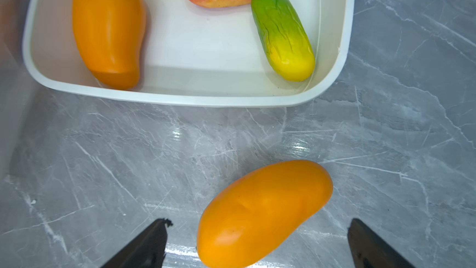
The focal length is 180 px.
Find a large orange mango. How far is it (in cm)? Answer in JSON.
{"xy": [256, 212], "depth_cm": 17.2}
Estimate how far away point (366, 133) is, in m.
0.235
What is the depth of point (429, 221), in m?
0.215
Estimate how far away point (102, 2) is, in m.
0.231
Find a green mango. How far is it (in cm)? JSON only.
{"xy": [285, 43], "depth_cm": 21.5}
